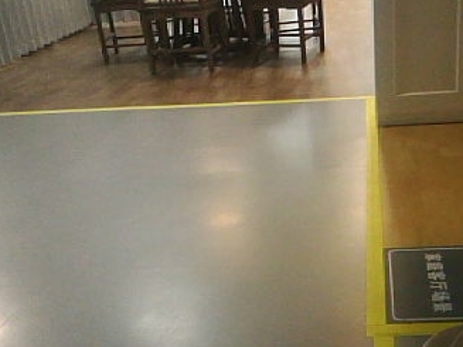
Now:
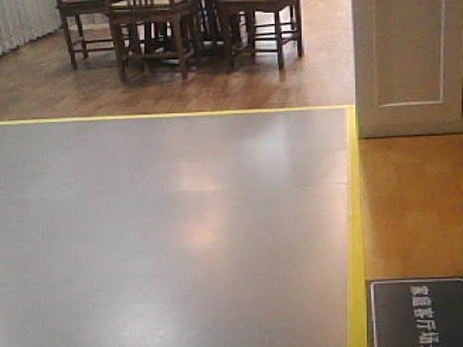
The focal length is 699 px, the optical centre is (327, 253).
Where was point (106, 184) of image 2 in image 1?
[142, 167]
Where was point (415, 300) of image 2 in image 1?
[429, 265]
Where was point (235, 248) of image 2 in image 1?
[263, 222]
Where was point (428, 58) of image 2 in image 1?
[444, 51]
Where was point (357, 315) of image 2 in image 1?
[375, 278]
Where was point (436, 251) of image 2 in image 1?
[449, 224]
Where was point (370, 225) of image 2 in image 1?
[388, 203]
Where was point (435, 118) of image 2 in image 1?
[450, 107]
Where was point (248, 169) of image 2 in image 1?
[274, 153]
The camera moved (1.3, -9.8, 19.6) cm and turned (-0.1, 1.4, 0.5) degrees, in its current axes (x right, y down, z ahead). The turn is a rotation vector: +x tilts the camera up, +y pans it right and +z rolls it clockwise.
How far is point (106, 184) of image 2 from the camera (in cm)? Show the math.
Same point in image 1: (142, 167)
Lens distortion: small
Without the rotation = (142, 167) rotated by (0.1, -1.4, -0.5) degrees = (123, 167)
Shift in x = 123 − 106 = 17 px
Pixels from centre = 123 − 327 = -204 px
Depth = (focal length × move right − pixels from centre × move ahead) ÷ shift = (699 × 1.3 − (-204) × 19.6) ÷ 17 = (908.7 − (-3998.4)) ÷ 17 = 4907.1 ÷ 17 = 288.7 cm
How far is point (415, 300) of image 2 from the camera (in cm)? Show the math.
Same point in image 1: (429, 265)
Lens distortion: small
Without the rotation = (429, 265) rotated by (0.1, -1.4, -0.5) degrees = (412, 263)
Shift in y = 263 − 300 = -37 px
Pixels from centre = 263 − 253 = 10 px
Depth = (focal length × move down − pixels from centre × move ahead) ÷ shift = (699 × (-9.8) − 10 × 19.6) ÷ (-37) = (-6850.2 − 196) ÷ (-37) = -7046.2 ÷ (-37) = 190.4 cm
